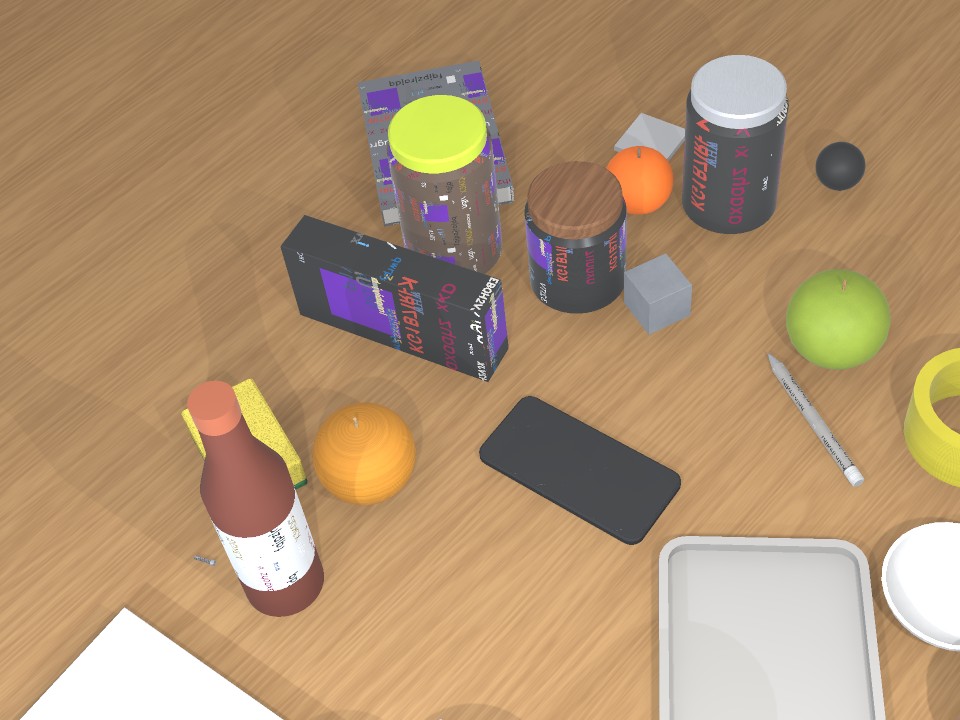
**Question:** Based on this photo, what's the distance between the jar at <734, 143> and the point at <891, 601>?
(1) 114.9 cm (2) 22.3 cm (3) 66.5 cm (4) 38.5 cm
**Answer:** 4

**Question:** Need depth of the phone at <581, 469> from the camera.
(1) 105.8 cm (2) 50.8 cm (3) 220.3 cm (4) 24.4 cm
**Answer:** 1

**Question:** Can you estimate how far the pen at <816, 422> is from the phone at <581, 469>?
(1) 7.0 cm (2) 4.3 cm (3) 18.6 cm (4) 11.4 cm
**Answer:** 3

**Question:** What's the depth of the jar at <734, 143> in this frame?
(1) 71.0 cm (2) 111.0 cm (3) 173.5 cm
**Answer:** 2

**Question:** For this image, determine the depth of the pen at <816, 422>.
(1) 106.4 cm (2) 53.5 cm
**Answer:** 1

